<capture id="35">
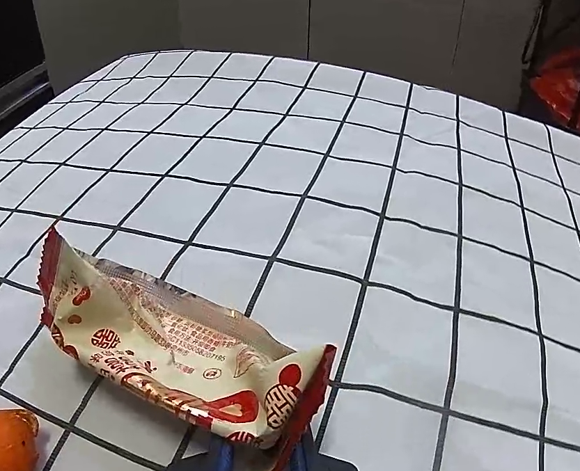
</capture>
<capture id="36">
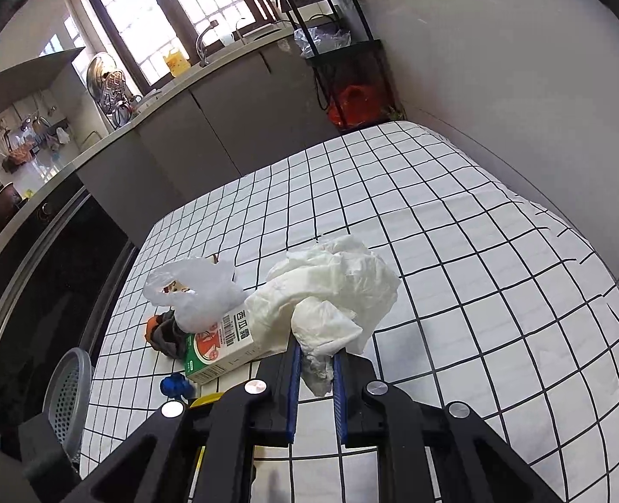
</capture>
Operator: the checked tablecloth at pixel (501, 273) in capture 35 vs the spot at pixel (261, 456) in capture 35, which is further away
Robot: the checked tablecloth at pixel (501, 273) in capture 35
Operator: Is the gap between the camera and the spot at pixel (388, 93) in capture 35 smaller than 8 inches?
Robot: no
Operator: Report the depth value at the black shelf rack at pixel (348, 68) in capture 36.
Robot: 36.3 inches
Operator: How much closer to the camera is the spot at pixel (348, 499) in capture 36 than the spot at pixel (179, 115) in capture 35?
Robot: 6.7 inches
